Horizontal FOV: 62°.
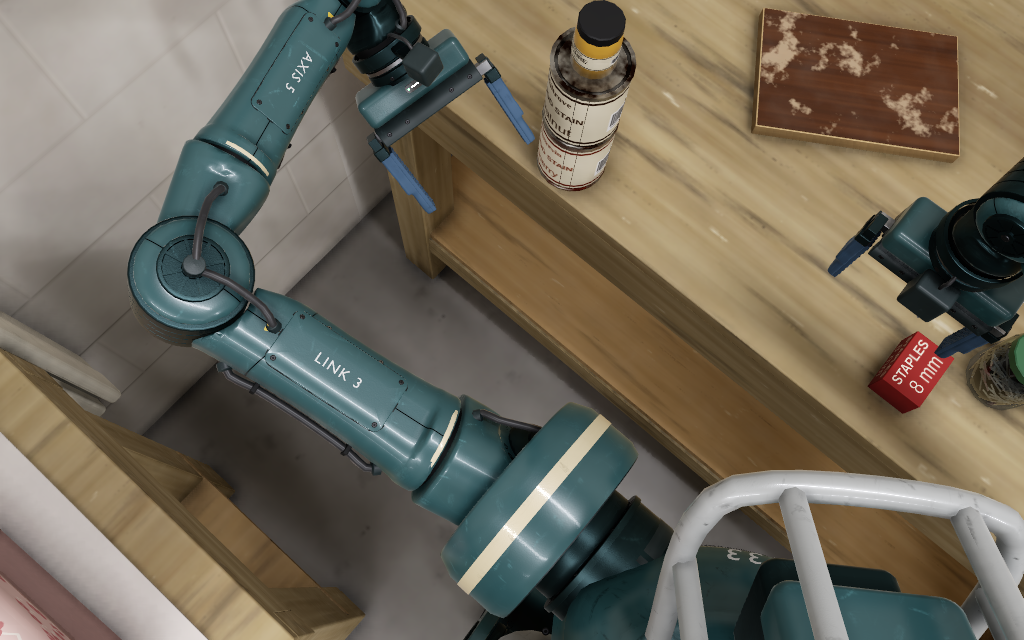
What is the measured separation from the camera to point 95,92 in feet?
3.423

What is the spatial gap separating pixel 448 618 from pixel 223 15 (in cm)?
119.5

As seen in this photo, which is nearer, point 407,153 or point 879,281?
point 879,281

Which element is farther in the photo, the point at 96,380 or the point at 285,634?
the point at 96,380

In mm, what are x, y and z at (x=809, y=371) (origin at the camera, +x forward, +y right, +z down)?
(990, 349, 60)

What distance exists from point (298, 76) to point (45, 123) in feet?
1.673

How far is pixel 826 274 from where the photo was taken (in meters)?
1.027

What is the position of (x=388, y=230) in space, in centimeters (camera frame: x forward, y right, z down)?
(196.0, -28.7, -20.8)

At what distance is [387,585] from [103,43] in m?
1.156

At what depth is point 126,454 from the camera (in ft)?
3.480

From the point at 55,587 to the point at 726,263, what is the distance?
82.7 centimetres

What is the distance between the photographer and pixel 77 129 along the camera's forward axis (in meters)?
1.061

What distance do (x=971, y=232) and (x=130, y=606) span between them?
88.3 cm

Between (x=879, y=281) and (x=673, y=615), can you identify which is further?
(x=879, y=281)

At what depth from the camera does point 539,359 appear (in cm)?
188.2

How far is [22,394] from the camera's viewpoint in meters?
0.976

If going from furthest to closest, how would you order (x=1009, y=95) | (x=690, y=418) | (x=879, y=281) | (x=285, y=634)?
(x=690, y=418) > (x=1009, y=95) > (x=879, y=281) > (x=285, y=634)

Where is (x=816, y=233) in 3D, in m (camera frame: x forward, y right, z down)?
(1.043, 0.376, -0.107)

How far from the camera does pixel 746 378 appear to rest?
1.075 m

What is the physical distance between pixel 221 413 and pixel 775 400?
1222 mm

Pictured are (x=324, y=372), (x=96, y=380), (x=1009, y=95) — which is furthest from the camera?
(x=96, y=380)

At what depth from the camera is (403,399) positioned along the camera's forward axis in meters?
0.649

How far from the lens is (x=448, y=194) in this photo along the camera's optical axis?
162.3 cm
